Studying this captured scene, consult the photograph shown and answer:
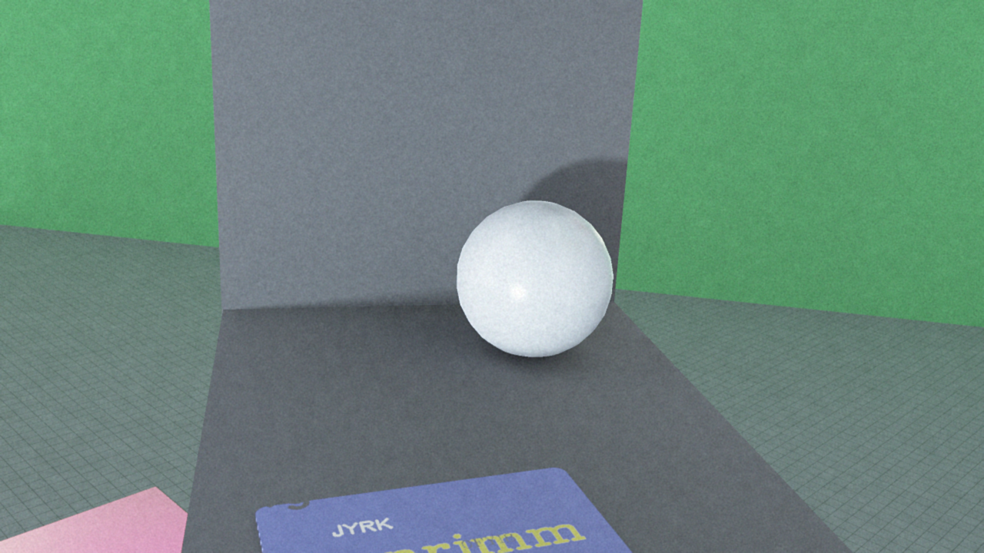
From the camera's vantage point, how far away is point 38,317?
11.084ft

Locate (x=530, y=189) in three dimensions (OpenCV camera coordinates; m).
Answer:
(0.016, -0.036, 0.390)

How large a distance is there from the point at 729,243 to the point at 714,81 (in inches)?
25.91

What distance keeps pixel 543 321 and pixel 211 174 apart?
4097 millimetres

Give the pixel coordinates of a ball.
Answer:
(534,279)

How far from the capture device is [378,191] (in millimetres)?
378

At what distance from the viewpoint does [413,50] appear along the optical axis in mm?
363

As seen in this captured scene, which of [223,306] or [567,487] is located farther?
[223,306]

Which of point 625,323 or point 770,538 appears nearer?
point 770,538

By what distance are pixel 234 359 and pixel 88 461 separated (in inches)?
93.28

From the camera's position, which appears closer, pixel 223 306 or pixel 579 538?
pixel 579 538

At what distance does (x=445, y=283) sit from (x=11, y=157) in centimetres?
454.5

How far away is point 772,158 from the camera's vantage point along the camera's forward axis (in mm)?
3740

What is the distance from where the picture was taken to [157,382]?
114.94 inches

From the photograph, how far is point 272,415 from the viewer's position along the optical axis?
295mm

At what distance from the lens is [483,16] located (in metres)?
0.364

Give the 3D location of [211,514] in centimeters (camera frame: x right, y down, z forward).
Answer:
(-7.1, 6.0, 24.1)

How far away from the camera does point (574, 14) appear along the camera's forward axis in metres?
0.371
